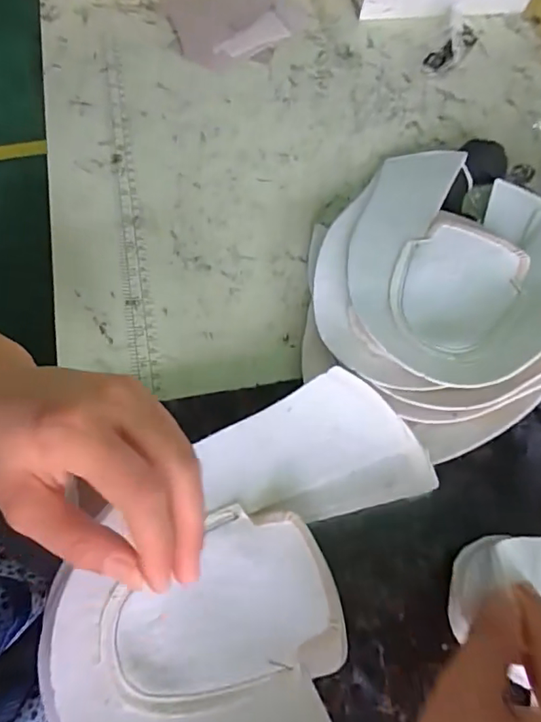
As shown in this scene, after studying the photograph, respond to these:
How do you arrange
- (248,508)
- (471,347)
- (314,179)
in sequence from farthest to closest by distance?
(314,179), (471,347), (248,508)

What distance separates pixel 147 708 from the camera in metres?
0.26

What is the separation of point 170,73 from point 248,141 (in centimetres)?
11.2

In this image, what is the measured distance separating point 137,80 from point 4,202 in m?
1.04

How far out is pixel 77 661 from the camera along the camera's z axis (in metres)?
0.26

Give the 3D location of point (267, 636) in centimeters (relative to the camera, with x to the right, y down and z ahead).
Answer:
(-0.3, 14.3, 28.5)

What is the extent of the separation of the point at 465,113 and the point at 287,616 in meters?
0.46

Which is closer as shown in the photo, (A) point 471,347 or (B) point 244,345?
(A) point 471,347

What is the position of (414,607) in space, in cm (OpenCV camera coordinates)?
(8.3, 14.3, 32.4)

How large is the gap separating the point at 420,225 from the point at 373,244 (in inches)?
1.69

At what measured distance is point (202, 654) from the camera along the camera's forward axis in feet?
0.92

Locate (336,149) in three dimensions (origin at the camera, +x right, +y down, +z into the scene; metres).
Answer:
(0.060, -0.194, 0.462)

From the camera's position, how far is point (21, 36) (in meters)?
1.54

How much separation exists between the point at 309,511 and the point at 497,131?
39.9 centimetres

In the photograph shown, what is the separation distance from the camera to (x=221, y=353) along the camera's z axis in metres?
0.39

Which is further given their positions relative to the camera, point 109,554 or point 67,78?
point 67,78

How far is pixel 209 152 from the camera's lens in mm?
443

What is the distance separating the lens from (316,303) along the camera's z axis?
1.182 ft

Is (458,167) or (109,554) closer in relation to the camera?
(109,554)

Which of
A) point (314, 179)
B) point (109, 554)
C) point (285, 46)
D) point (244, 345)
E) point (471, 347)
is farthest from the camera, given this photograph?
point (285, 46)

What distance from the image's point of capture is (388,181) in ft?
1.41

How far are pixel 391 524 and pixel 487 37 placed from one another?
1.656 ft

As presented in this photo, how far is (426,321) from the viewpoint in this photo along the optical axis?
1.173ft
